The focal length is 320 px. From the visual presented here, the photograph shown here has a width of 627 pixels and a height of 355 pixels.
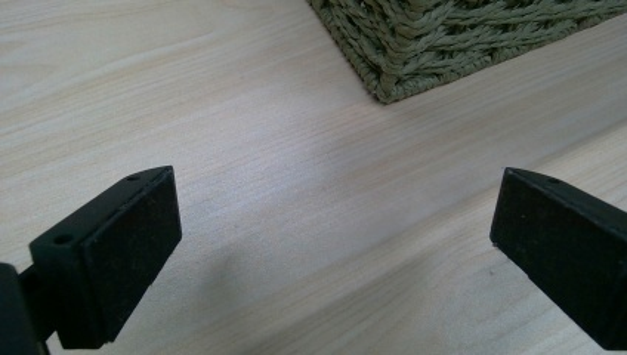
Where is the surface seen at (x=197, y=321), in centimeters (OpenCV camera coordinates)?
(-3.8, 4.7, 10.5)

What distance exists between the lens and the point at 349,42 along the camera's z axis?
148mm

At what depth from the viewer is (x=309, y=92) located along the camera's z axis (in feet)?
0.48

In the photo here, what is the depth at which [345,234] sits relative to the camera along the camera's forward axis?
0.12 m

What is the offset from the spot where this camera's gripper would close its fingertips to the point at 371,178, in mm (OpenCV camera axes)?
(14, -2, 18)

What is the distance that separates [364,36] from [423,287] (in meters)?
0.10

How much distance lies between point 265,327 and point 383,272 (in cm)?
4.4

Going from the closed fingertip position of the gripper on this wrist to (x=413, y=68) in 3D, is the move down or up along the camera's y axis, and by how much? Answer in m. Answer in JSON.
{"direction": "up", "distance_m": 0.046}

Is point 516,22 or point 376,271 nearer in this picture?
point 376,271

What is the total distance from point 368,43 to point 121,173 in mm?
114

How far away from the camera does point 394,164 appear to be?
133 mm

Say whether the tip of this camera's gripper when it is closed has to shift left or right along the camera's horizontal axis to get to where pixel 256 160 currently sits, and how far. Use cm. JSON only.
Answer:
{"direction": "left", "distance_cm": 3.3}

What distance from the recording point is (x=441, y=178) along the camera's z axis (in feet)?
0.43

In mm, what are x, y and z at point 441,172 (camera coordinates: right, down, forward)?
(53, -2, 132)

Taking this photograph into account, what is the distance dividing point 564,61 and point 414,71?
0.297ft

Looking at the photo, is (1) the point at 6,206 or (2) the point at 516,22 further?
(2) the point at 516,22

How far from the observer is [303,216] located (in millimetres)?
122

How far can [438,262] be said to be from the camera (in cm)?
11.7

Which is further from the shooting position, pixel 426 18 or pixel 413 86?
pixel 413 86

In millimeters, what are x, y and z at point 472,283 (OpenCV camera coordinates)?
(57, 38, 114)

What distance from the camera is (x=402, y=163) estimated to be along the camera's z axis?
133mm

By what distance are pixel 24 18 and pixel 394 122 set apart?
0.615 ft

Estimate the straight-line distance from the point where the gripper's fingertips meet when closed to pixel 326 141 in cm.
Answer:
3.0

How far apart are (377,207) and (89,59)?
0.486 ft

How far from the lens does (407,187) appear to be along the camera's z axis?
0.13 meters
